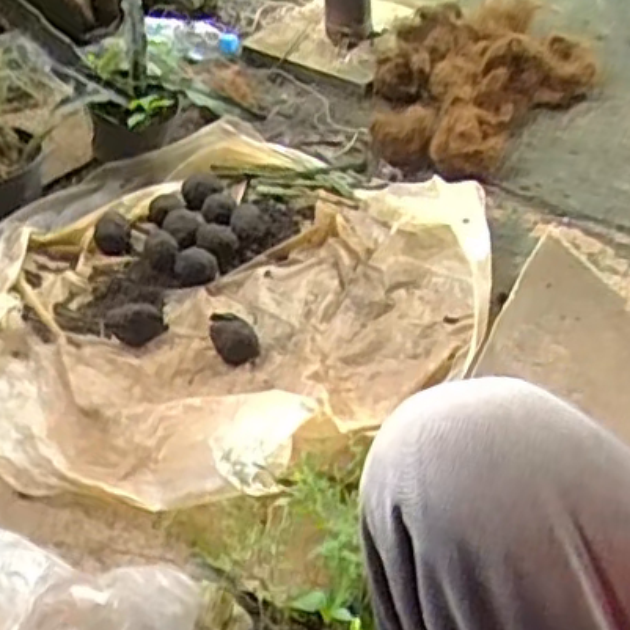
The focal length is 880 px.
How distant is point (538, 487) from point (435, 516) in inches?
1.80

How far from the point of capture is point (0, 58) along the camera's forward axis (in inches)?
59.69

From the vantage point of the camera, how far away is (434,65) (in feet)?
4.822

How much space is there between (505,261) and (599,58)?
533 millimetres

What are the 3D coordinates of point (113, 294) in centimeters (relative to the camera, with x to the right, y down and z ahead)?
(-26.2, -2.6, 114.3)

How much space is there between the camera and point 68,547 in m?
0.864

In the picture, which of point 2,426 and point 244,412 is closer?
point 244,412

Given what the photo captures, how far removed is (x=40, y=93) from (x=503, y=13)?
81.3 cm

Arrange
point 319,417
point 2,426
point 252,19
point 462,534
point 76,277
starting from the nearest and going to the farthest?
point 462,534, point 319,417, point 2,426, point 76,277, point 252,19

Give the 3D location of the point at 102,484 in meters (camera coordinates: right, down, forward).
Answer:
(-0.213, 0.170, 0.880)

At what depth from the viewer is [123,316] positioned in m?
1.055

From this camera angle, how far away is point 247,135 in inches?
51.77

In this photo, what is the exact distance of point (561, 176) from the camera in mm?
1245

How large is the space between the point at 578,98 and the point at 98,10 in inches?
40.03

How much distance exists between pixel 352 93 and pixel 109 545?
0.898m

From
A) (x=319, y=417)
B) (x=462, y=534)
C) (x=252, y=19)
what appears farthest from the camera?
(x=252, y=19)

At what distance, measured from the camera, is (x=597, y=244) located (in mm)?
1139

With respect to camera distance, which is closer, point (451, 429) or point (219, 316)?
point (451, 429)

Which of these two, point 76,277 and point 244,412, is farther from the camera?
point 76,277

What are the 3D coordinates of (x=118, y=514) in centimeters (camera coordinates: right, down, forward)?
(-19.6, 19.9, 87.5)

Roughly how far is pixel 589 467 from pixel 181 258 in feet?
2.606

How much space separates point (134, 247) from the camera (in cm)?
122.0

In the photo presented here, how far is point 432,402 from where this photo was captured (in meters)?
0.413
